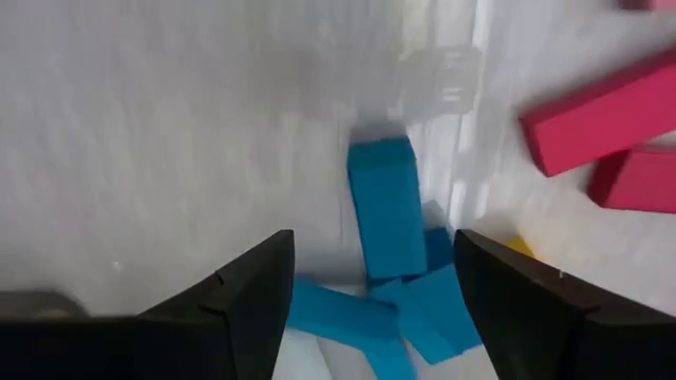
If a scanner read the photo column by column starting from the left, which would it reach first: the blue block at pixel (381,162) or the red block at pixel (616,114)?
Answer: the blue block
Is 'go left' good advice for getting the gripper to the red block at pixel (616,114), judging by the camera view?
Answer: no
